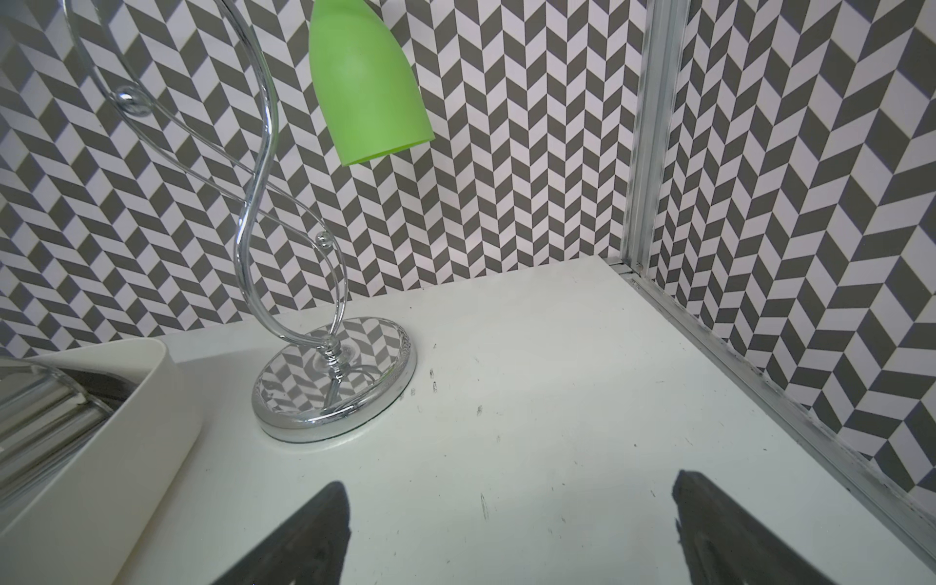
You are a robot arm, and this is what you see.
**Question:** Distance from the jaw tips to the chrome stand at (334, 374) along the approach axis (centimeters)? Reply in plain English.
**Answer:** In the pointing direction, the distance still to close between the jaws and the chrome stand at (334, 374) is 18.3 cm.

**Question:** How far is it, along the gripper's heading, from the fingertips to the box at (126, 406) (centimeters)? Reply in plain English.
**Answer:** The box at (126, 406) lies ahead of the gripper tips, along the gripper axis, by 9.2 cm.

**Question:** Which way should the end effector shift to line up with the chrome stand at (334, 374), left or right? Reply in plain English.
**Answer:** Compared with the jaws, the chrome stand at (334, 374) is off to the left.

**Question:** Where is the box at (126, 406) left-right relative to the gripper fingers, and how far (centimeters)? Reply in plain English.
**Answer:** To line the gripper up with the box at (126, 406), it needs to move 22.7 cm to the left.

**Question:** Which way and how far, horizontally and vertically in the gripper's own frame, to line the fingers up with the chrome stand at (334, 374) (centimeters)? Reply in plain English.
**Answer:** The alignment correction needed for the chrome stand at (334, 374) in the tool frame is 14.3 cm to the left and 10.7 cm down.

